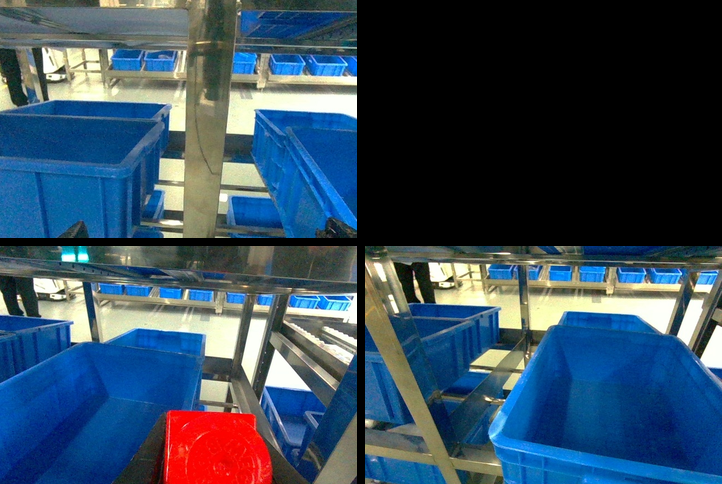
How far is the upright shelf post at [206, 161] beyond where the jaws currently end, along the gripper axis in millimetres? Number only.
173
